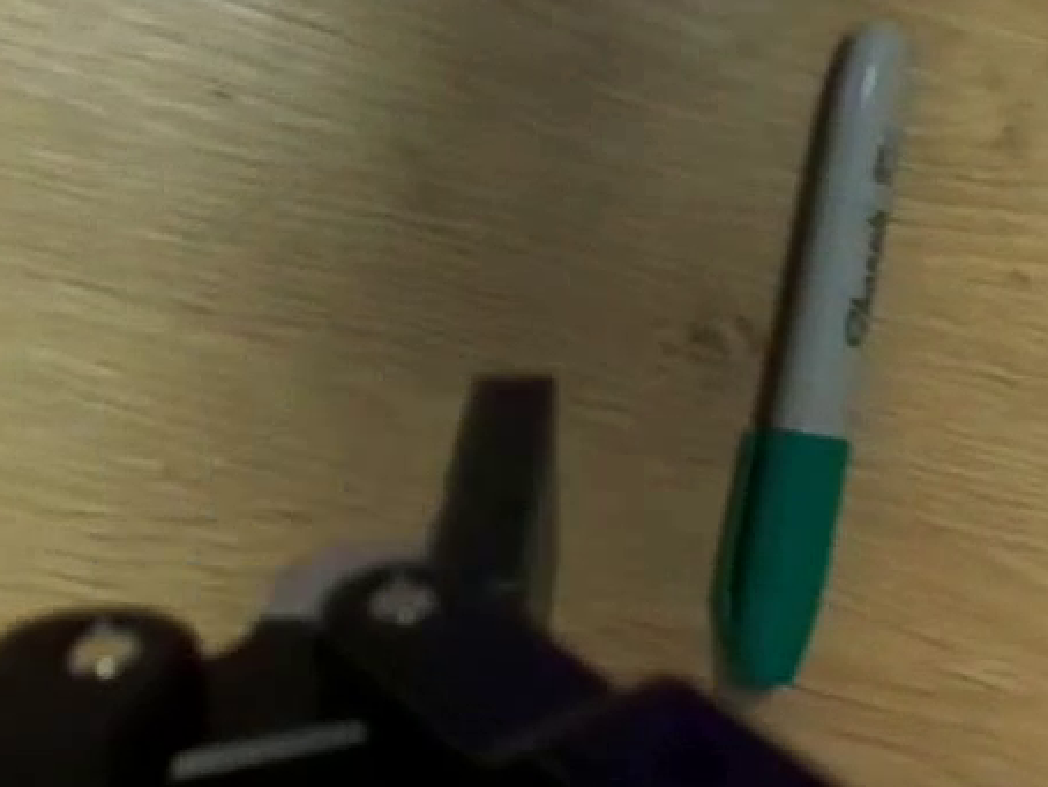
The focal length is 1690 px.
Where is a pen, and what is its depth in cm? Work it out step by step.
Location: (792, 453)
Opposite edges: (751, 687), (870, 24)
Size in pixels = √((870 − 751)² + (687 − 24)²) = 674 px
Actual size ≈ 13.9 cm
Distance = focal length × actual size ÷ size in pixels = 1690 × 13.9 ÷ 674 = 34.9 cm
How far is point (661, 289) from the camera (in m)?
0.35
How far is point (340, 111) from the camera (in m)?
0.34
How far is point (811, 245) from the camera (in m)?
0.35
